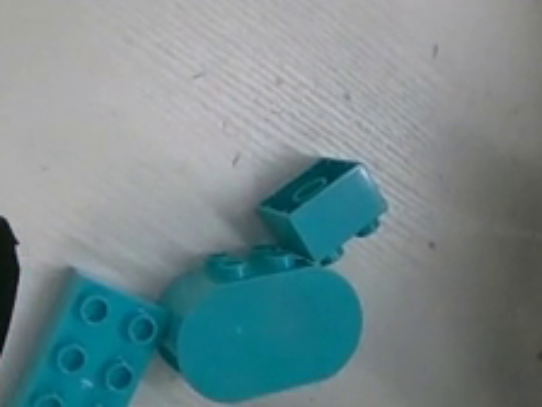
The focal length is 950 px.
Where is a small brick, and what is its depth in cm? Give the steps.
Pixel: (325, 202)
Edges: (281, 243), (370, 177)
Apparent span = sqrt((370 - 281)**2 + (243 - 177)**2) = 111 px
True span ~ 3.7 cm
Depth = focal length * true span / apparent span = 950 * 3.7 / 111 = 31.7 cm
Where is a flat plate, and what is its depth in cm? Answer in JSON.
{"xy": [78, 381], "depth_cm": 28.7}
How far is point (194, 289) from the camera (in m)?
0.30
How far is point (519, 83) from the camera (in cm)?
37.2
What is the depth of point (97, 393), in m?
0.29
